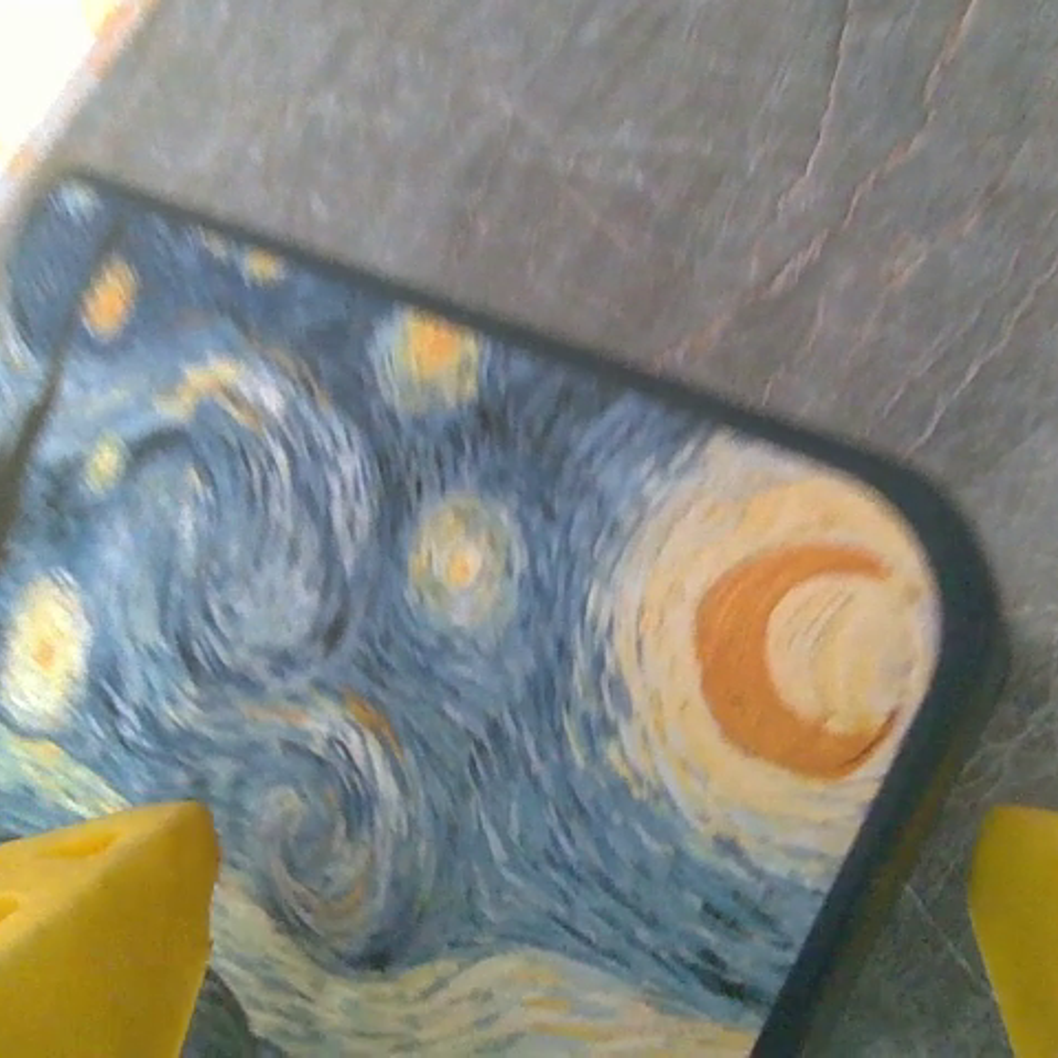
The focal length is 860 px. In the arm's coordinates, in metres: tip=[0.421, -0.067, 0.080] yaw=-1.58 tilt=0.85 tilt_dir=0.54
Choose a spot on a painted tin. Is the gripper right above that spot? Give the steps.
Painted tin: at (477, 664)
Where the gripper would land: (596, 845)
Error right in the image ≈ -0.006 m
Error up in the image ≈ 0.019 m
Image right, in the arm's axes = (cos(yaw), sin(yaw)) = (cos(-1.58), sin(-1.58)) = (-0.009, -1.000)
Image up, in the arm's axes = (-sin(yaw), cos(yaw)) = (1.000, -0.009)
Move = error right × image right + error up × image up = -0.006 × (-0.009, -1.000) + 0.019 × (1.000, -0.009) = (0.019, 0.006) m
Goal = tip + move = (0.421, -0.067) + (0.019, 0.006) = (0.440, -0.061) m
Length of the move = √(0.019² + 0.006²) = 0.01992 m
Lined up (within 0.02 m)? 0.01992 < 0.02, so yes
